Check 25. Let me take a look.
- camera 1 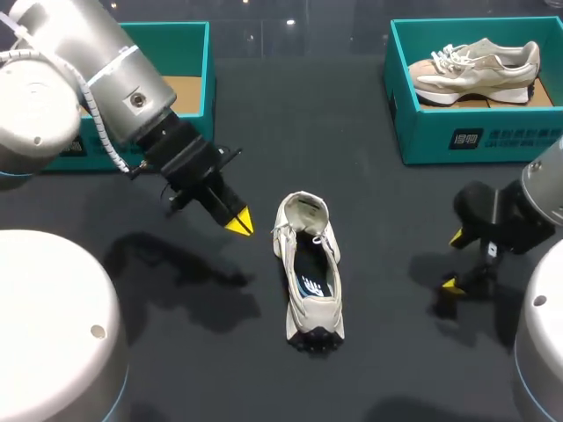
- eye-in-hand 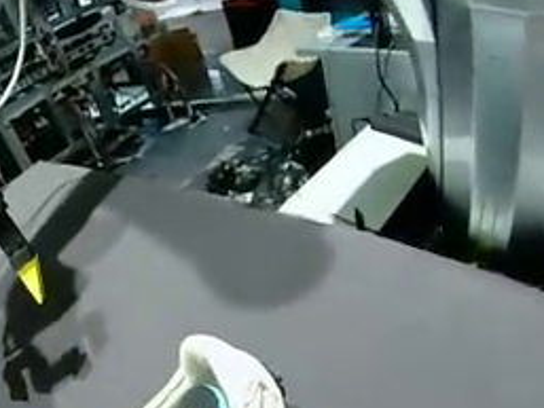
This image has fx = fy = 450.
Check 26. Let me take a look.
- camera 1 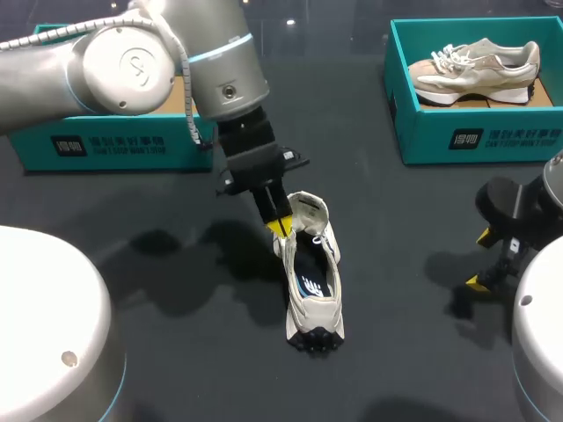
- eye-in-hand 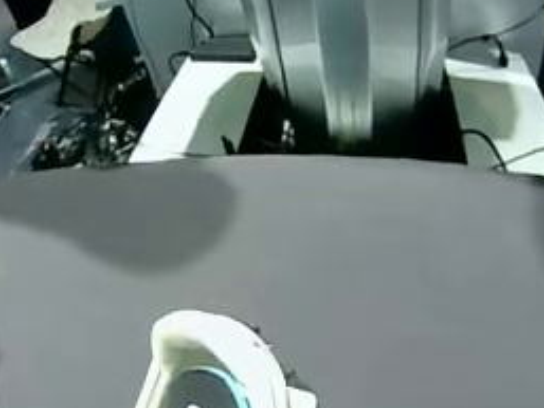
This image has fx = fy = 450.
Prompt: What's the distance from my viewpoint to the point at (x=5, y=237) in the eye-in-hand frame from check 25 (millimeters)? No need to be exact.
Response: Approximately 328 millimeters

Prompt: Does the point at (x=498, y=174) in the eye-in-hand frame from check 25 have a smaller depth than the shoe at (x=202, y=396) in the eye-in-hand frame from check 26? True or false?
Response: False

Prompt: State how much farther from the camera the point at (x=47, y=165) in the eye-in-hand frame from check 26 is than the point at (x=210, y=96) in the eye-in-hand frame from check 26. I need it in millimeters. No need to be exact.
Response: Approximately 719 millimeters

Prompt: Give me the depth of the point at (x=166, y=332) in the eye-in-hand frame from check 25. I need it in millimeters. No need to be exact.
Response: Approximately 412 millimeters

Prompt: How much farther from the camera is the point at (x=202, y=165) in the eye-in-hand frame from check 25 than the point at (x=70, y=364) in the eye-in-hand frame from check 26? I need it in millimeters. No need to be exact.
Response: 2010 millimeters

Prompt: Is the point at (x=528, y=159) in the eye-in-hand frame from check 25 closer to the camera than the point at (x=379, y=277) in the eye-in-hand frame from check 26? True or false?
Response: False

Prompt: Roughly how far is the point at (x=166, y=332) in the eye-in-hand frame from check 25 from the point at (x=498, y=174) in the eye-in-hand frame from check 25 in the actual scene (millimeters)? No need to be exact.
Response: Approximately 525 millimeters

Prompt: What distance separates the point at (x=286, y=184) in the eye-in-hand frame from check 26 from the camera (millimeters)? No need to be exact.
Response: Approximately 412 millimeters

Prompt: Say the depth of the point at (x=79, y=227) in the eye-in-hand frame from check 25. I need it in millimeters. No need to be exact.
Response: Approximately 625 millimeters

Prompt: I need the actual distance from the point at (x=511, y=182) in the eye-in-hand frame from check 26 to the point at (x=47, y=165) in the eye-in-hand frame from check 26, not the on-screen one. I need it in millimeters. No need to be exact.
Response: Approximately 1716 millimeters

